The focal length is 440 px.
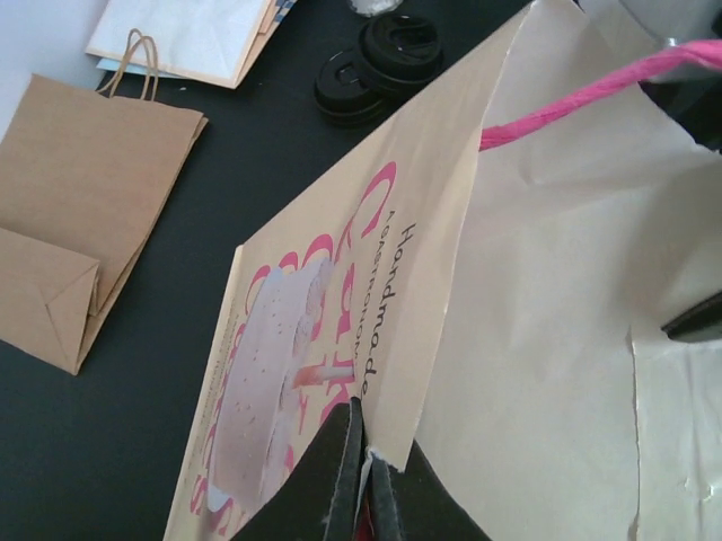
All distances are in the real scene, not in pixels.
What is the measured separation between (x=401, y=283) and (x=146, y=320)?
40.0 centimetres

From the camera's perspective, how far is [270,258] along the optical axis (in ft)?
0.829

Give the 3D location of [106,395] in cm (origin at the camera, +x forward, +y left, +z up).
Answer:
(41.3, 24.1, -11.5)

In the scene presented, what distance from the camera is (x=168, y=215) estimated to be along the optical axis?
1.547ft

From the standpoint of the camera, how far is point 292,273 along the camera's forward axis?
217mm

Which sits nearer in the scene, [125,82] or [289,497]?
[289,497]

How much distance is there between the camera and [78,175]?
50.2 centimetres

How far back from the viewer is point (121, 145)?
0.502 metres

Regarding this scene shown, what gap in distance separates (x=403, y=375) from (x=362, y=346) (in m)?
0.025

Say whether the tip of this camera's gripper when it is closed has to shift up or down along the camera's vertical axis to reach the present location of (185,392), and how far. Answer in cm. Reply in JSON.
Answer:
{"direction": "down", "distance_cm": 7.3}

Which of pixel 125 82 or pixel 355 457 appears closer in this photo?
pixel 355 457

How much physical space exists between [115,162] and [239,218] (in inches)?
7.05

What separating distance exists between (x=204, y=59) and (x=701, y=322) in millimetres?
540

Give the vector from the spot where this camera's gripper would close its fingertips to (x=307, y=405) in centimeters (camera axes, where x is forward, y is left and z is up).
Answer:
(5.5, 1.9, -1.2)

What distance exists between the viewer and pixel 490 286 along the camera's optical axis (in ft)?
0.795

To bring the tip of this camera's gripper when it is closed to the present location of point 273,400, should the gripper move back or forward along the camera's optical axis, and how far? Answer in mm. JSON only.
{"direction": "forward", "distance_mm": 91}

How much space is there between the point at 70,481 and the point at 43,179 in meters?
0.339

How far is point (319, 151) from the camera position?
445 millimetres

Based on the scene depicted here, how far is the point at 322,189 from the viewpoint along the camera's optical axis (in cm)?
21.7

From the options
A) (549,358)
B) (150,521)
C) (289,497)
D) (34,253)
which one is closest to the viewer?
(289,497)

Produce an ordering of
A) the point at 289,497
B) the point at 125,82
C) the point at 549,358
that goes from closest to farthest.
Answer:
the point at 289,497 < the point at 549,358 < the point at 125,82

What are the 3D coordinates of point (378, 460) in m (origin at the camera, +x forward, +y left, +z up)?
(0.068, -0.002, -0.029)

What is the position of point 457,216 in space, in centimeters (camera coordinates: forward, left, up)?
(9.2, -2.0, 1.2)

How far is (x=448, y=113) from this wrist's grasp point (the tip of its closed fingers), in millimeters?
84

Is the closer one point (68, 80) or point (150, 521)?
point (150, 521)

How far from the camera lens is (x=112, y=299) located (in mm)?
445

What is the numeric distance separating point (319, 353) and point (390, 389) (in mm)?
75
